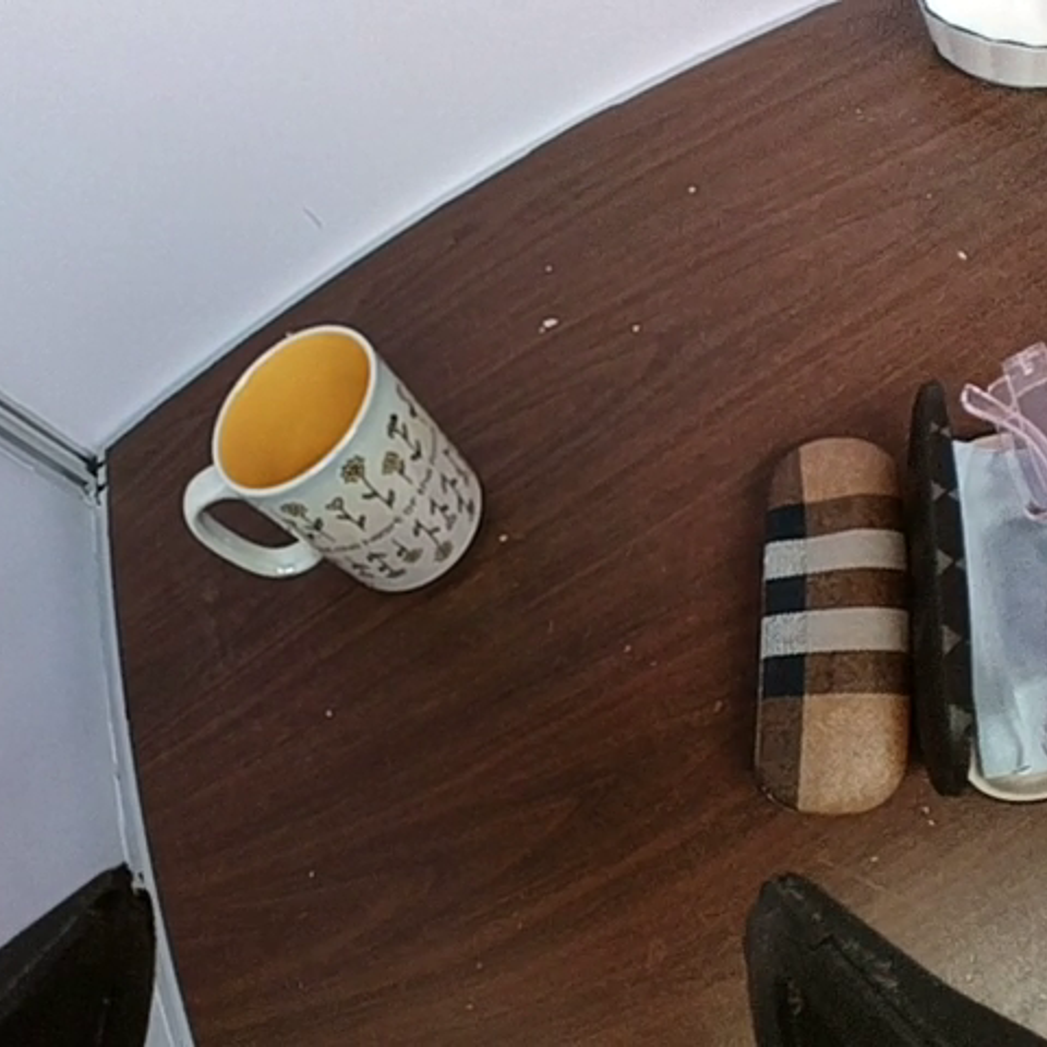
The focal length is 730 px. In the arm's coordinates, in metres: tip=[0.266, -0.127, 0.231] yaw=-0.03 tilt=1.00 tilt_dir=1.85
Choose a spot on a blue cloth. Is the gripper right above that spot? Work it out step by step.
Blue cloth: at (1008, 590)
Where the gripper would land: (677, 910)
Gap right in the picture ≈ 0.157 m
Gap up in the picture ≈ 0.101 m
Picture right, in the arm's axes = (cos(yaw), sin(yaw)) = (cos(-0.03), sin(-0.03)) = (1.000, -0.030)
Picture up, in the arm's axes = (-sin(yaw), cos(yaw)) = (0.030, 1.000)
Move = gap right × picture right + gap up × picture up = 0.157 × (1.000, -0.030) + 0.101 × (0.030, 1.000) = (0.160, 0.096) m
Goal = tip + move = (0.266, -0.127) + (0.160, 0.096) = (0.426, -0.031) m
Length of the move = √(0.160² + 0.096²) = 0.187 m
Lined up (within 0.02 m)? 0.187 ≥ 0.02, so no
